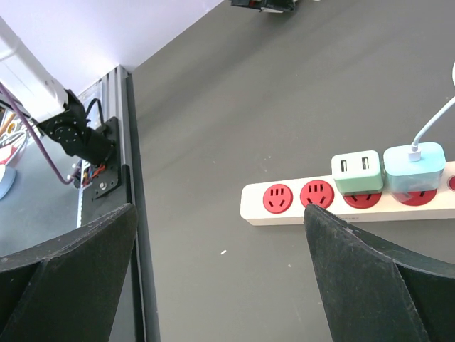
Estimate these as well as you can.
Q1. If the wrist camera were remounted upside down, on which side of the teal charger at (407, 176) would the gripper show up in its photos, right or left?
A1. right

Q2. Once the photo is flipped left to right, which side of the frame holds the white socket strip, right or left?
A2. left

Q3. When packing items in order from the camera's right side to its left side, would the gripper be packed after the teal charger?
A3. yes

